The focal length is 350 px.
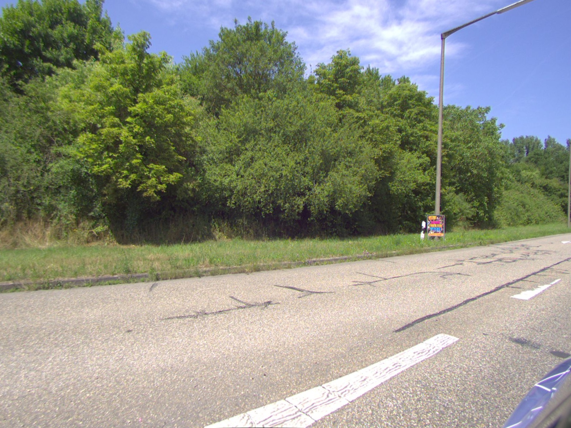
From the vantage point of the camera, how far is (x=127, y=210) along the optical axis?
13078mm

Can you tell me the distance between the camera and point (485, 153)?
3023cm

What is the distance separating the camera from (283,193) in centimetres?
1427

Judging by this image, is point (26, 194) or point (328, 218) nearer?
point (26, 194)

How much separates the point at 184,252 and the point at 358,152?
9.23 meters

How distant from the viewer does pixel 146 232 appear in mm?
13478

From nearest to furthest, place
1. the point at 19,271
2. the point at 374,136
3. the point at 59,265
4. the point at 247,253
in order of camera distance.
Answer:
the point at 19,271
the point at 59,265
the point at 247,253
the point at 374,136

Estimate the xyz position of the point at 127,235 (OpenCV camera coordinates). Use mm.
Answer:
(-6000, 772, 13100)

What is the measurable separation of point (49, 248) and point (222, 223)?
22.7 feet

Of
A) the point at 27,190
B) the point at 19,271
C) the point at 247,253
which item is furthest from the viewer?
the point at 27,190

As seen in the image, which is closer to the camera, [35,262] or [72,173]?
[35,262]

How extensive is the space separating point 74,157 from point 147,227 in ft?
12.9

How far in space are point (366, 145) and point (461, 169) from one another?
21274 millimetres

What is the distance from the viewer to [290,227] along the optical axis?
17501 mm

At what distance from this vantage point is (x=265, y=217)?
17.2m

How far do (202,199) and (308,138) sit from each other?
526 cm

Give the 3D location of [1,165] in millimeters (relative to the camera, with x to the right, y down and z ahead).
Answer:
(-9740, -1589, 11506)

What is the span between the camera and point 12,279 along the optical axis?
5.98m

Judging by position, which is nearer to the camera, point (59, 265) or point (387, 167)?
point (59, 265)

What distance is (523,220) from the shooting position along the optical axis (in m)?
39.5

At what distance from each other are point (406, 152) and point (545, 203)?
40.1m

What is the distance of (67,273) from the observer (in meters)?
6.53

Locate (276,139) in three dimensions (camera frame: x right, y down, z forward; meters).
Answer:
(-0.41, -3.10, 15.36)
